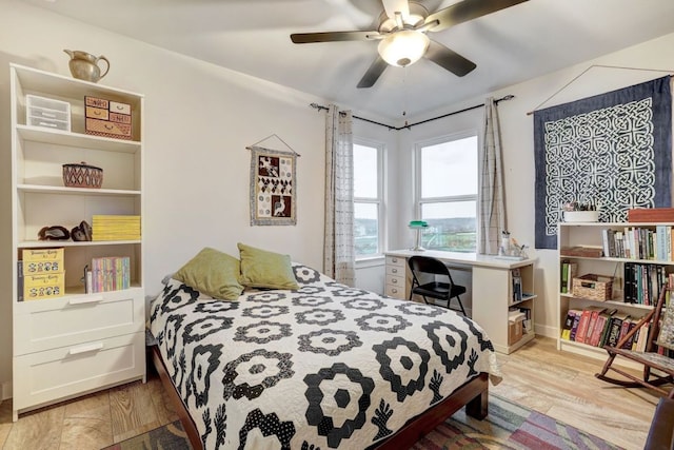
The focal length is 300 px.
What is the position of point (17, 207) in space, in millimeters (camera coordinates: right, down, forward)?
(-1872, -105, 1757)

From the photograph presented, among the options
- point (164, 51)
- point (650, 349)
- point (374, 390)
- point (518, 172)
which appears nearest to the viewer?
point (374, 390)

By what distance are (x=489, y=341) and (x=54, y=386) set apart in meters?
2.65

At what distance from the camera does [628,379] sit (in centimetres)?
215

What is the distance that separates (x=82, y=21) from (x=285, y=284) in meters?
2.42

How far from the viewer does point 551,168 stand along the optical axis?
2.95 metres

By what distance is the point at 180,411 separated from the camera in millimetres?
1527

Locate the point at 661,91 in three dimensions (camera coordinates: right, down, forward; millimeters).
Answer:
(2551, -1050, 2355)

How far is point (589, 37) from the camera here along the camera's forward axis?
2357 mm

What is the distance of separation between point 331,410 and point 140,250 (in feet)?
5.89

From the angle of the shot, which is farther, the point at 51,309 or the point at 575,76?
the point at 575,76

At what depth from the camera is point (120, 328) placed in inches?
80.4

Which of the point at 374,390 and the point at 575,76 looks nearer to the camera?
the point at 374,390

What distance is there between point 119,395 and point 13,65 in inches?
82.5

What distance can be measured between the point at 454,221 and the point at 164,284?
3257 millimetres

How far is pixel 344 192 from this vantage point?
11.7 feet

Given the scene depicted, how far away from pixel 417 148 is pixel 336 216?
1658 mm

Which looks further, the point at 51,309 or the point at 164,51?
the point at 164,51

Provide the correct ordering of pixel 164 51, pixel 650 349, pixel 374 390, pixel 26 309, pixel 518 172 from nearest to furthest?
pixel 374 390, pixel 26 309, pixel 650 349, pixel 164 51, pixel 518 172

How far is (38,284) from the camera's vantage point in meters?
1.82

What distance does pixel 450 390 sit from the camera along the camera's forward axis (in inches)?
60.4

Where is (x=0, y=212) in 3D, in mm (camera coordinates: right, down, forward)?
(-2162, -81, 1928)

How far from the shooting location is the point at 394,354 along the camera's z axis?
136 cm
